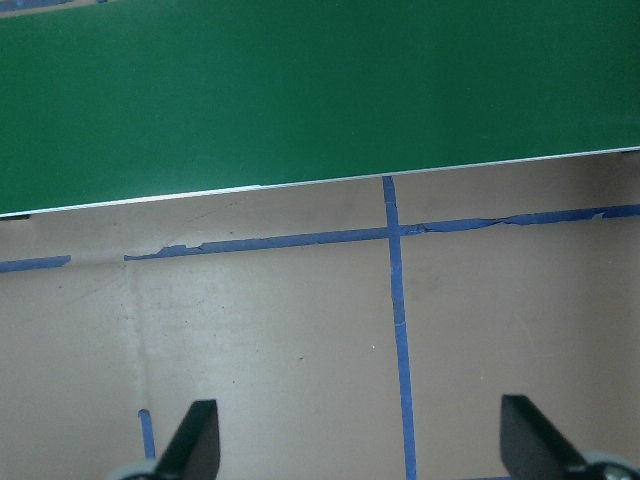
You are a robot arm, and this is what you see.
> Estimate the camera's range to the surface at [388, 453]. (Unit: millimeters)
431
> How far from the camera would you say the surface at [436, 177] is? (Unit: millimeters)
406
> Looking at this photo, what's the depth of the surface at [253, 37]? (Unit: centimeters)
34.0
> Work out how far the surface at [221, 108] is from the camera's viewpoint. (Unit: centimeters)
34.5
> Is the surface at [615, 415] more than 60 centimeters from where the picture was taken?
No.
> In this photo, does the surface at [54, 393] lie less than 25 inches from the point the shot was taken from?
Yes.
